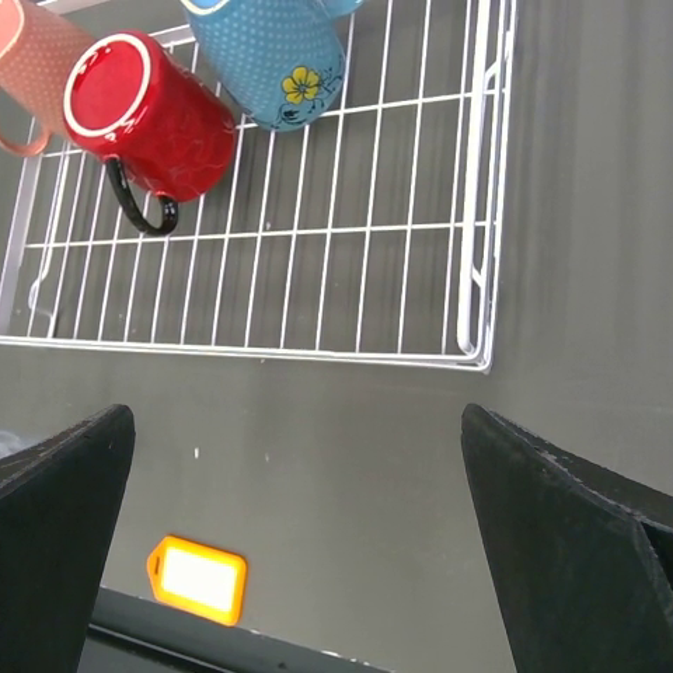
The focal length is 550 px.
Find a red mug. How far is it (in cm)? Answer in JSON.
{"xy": [161, 133], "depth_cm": 34.8}
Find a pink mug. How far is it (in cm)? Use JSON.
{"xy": [27, 48], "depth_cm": 36.3}
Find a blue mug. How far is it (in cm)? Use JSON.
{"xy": [274, 52], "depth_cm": 32.1}
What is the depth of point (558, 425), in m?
0.331
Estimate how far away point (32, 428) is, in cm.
50.3
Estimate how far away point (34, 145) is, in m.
0.458
